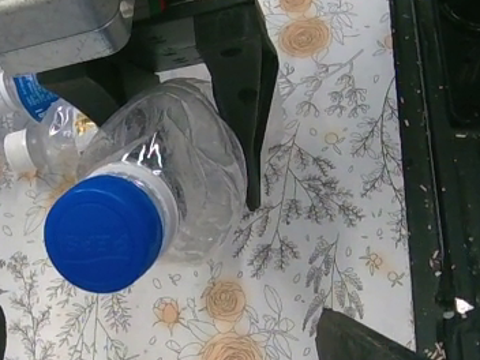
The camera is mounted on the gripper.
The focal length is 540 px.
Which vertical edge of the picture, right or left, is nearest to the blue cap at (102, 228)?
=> Left
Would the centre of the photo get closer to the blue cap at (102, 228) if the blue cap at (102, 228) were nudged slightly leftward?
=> No
